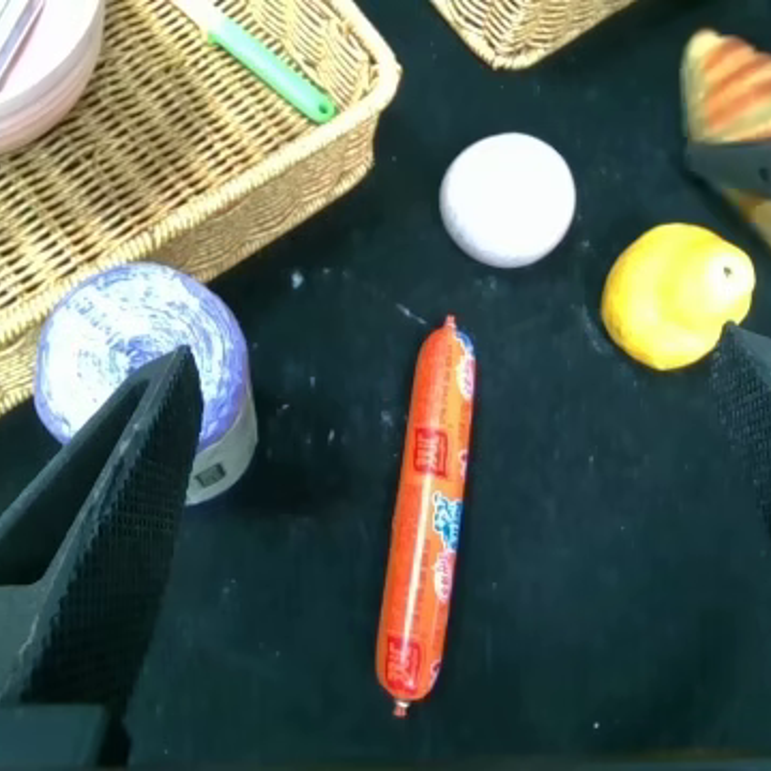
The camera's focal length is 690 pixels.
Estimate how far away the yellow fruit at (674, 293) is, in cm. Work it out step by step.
Physical size ~ 7.1 cm
Opposite edges: (621, 347), (726, 242)
Size in pixels = sqrt((726 - 621)**2 + (347 - 242)**2) = 148 px
Distance = focal length * physical size / size in pixels = 690 * 7.1 / 148 = 33.1 cm
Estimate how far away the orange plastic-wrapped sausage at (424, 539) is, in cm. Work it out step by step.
Physical size ~ 17.6 cm
Opposite edges: (400, 716), (454, 321)
Size in pixels = sqrt((454 - 400)**2 + (716 - 321)**2) = 399 px
Distance = focal length * physical size / size in pixels = 690 * 17.6 / 399 = 30.4 cm
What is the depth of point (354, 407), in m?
0.33
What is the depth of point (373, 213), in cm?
36.3
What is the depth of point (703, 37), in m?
0.42
